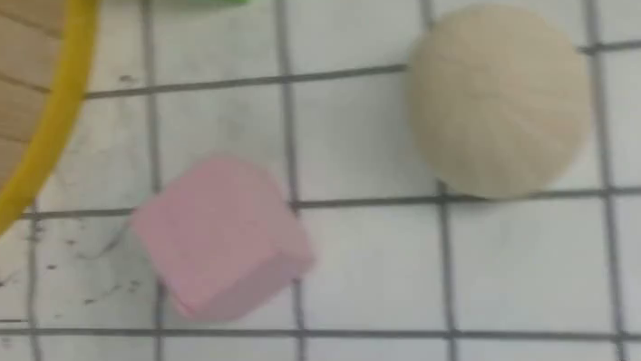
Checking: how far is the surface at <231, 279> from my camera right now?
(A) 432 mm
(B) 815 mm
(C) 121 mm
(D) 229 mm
D
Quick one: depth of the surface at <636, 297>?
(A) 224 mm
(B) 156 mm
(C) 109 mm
A
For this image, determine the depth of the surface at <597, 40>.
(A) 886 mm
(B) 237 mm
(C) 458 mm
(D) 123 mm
B
